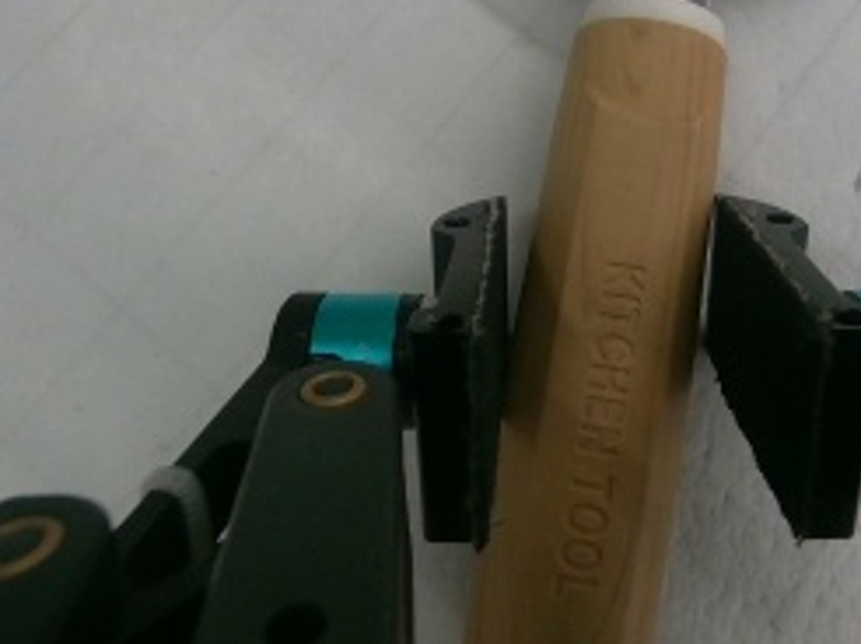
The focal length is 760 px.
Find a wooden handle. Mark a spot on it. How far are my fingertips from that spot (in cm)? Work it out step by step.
Where the fingertips would meet: at (591, 278), depth ≈ 11.2 cm
Wooden handle: at (572, 575), depth ≈ 7.5 cm
Ahead = object depth - fingertip depth = 7.5 - 11.2 = -3.7 cm
Right of the fingertips ≈ -0.5 cm
Down from the fingertips ≈ 2.7 cm
Straight-line distance = √(ahead² + right² + down²) = √((-3.7)² + (-0.5)² + 2.7²) = 4.6 cm
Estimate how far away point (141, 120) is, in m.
0.117
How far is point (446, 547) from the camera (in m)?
0.100
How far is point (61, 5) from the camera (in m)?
0.121
